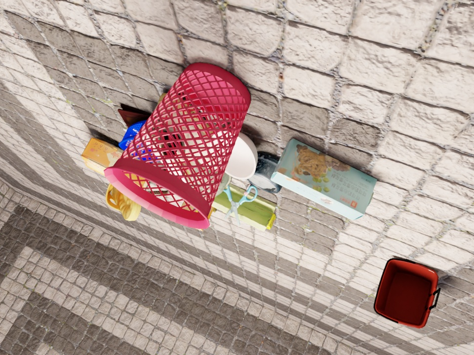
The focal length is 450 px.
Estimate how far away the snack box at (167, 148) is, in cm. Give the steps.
Edge pixels: (139, 155), (201, 155)
Actual span ≈ 13.2 cm
Span in pixels = 201 − 139 = 62 px
Distance = focal length × actual span / span in pixels = 450 × 13.2 / 62 = 95.8 cm
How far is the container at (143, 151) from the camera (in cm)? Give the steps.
Edge pixels: (135, 122), (149, 161)
Actual span ≈ 9.5 cm
Span in pixels = √((149 − 135)² + (161 − 122)²) = 41 px
Distance = focal length × actual span / span in pixels = 450 × 9.5 / 41 = 104.3 cm
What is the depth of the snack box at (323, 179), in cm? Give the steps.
Edge pixels: (279, 158), (369, 202)
Actual span ≈ 18.0 cm
Span in pixels = √((369 − 279)² + (202 − 158)²) = 100 px
Distance = focal length × actual span / span in pixels = 450 × 18.0 / 100 = 81.0 cm
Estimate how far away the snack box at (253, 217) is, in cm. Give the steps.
Edge pixels: (237, 209), (274, 220)
Actual span ≈ 10.7 cm
Span in pixels = √((274 − 237)² + (220 − 209)²) = 39 px
Distance = focal length × actual span / span in pixels = 450 × 10.7 / 39 = 123.5 cm
